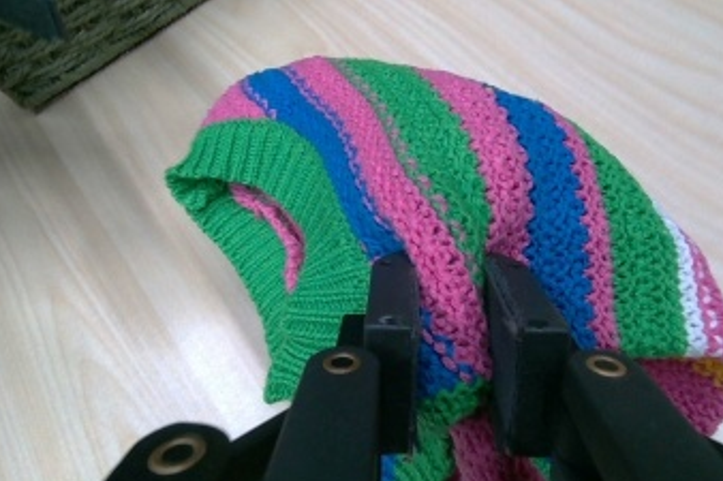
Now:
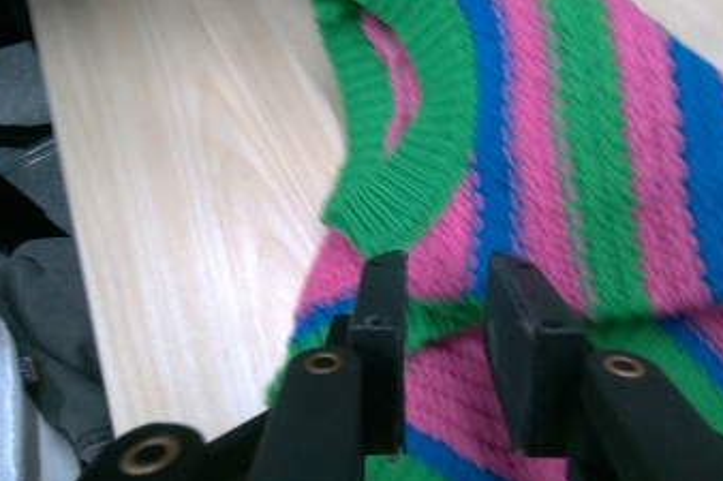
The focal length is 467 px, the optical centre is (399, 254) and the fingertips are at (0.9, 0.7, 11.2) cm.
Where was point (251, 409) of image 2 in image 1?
out of view
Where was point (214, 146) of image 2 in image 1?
[72, 355]
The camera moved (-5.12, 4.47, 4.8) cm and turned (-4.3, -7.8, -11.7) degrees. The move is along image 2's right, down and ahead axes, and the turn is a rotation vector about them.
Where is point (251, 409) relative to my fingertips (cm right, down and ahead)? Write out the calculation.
Match in image 1: out of view, so can't triangulate
Depth by eye ≈ 14.1 cm
Right of the camera = (x - centre x) · depth / focal length = (251 - 399) · 14.1 / 467 = -4.5 cm
Down from the camera = (y - centre y) · depth / focal length = (409 - 254) · 14.1 / 467 = 4.7 cm
Offset = (right, down, depth) - fingertips = (-4.5, 4.7, 14.1) - (0.9, 0.7, 11.2) = (-5.4, 4.0, 2.9) cm
Between the fingers? no
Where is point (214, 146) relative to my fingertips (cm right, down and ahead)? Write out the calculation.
Match in image 1: (72, 355)
Lens distortion: small
Corrected for the turn = (72, 355) rotated by (4.3, 7.8, 11.7) degrees = (152, 256)
Shift in y = 256 - 146 = 110 px
Pixels from centre = 256 - 254 = 2 px
Depth = (focal length · move down - pixels from centre · move ahead) / shift = (467 · 4.47 - 2 · 4.8) / 110 = (2087.49 - 9.6) / 110 = 2077.89 / 110 = 18.9 cm
Right of the camera = (x - centre x) · depth / focal length = (214 - 399) · 18.9 / 467 = -7.5 cm
Down from the camera = (y - centre y) · depth / focal length = (146 - 254) · 18.9 / 467 = -4.4 cm
Offset = (right, down, depth) - fingertips = (-7.5, -4.4, 18.9) - (0.9, 0.7, 11.2) = (-8.4, -5.1, 7.7) cm
Between the fingers? no
